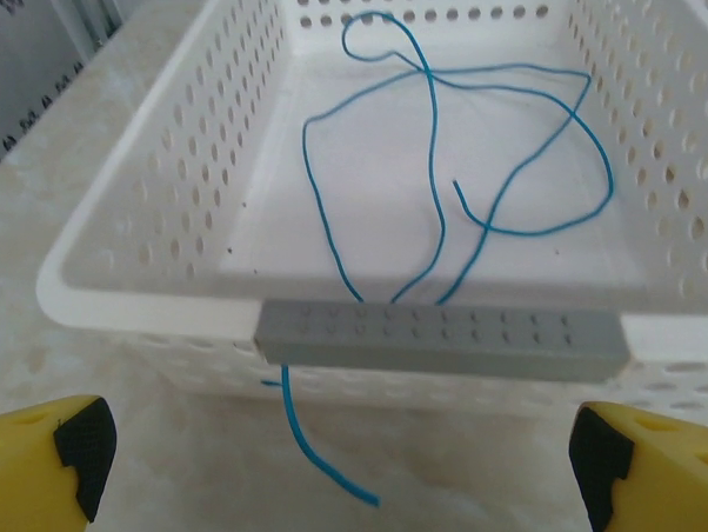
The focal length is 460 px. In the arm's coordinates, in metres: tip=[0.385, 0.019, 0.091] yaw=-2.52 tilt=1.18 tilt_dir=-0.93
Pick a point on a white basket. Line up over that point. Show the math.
White basket: pixel (145, 261)
Going straight down, the gripper lands at: (355, 513)
Error right in the image ≈ -0.071 m
Error up in the image ≈ 0.071 m
Image right, in the arm's axes = (cos(yaw), sin(yaw)) = (cos(-2.52), sin(-2.52)) = (-0.813, -0.582)
Image up, in the arm's axes = (-sin(yaw), cos(yaw)) = (0.582, -0.813)
Move = error right · image right + error up · image up = -0.071 · (-0.813, -0.582) + 0.071 · (0.582, -0.813) = (0.099, -0.016) m
Goal = tip + move = (0.385, 0.019) + (0.099, -0.016) = (0.484, 0.003) m
Length of the move = √(0.099² + (-0.016)²) = 0.100 m
Lined up to begin with (within 0.02 m)? 0.100 ≥ 0.02, so no
